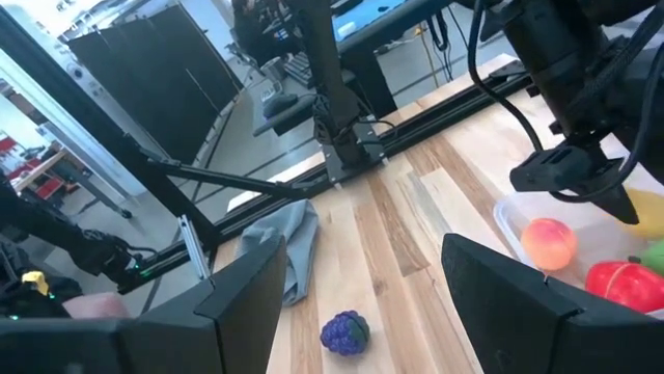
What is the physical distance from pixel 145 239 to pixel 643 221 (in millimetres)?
3556

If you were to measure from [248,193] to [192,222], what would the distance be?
18.4 cm

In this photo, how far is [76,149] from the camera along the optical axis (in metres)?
3.866

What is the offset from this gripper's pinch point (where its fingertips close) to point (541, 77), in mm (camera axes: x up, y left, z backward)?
(113, -165, -173)

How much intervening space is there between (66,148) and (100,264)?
13.381 feet

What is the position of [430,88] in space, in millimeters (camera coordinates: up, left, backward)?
(801, -777, -2691)

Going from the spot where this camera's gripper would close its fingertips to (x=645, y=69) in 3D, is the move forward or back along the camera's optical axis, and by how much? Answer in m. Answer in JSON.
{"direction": "forward", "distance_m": 0.125}

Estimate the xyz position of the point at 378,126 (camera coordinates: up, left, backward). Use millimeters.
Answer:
(149, -107, -800)

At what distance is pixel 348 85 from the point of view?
1013 mm

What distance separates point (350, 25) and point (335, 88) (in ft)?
1.914

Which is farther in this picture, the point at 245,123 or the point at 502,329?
the point at 245,123

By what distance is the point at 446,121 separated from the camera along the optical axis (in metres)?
0.665

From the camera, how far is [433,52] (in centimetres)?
155.9

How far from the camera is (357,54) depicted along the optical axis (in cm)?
98.0

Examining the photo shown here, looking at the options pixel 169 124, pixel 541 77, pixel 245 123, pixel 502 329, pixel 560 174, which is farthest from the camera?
pixel 245 123

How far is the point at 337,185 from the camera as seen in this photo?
2.255 feet

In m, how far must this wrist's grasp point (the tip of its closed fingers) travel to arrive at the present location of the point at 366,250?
0.424

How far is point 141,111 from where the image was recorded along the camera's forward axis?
3.676 metres

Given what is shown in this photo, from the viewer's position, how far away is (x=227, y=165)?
3718 mm

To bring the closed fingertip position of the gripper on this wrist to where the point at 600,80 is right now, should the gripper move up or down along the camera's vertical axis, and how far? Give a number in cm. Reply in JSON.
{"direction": "up", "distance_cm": 9.9}

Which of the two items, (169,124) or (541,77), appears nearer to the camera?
(541,77)

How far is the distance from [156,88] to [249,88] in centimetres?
179.6

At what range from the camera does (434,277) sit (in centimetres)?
43.1

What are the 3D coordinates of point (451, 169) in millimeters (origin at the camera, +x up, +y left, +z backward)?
(33, -201, -568)

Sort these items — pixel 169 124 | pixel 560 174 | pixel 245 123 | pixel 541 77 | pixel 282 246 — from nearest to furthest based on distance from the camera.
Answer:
pixel 282 246 < pixel 560 174 < pixel 541 77 < pixel 169 124 < pixel 245 123

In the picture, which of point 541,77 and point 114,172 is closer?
point 541,77

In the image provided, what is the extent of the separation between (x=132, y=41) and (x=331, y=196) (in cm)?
419.0
